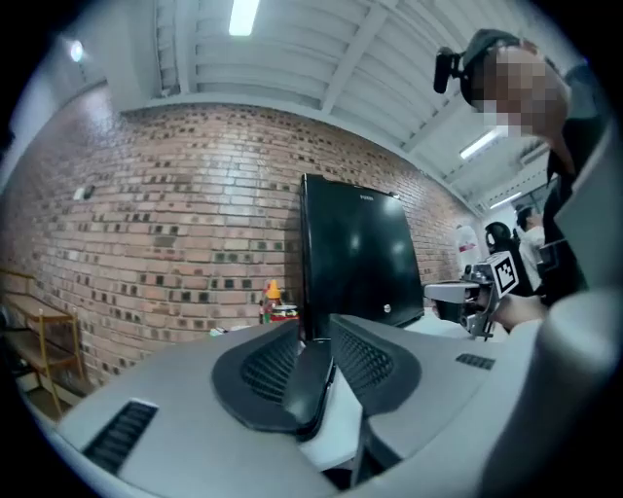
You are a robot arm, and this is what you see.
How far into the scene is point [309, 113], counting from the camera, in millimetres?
1209 millimetres
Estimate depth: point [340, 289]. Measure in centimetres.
33.3 centimetres
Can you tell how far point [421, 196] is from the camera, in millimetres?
1498 millimetres
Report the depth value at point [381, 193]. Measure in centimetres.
49.3 centimetres
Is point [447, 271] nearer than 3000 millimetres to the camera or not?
yes
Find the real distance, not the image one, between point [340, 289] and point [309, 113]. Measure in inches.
68.1 inches
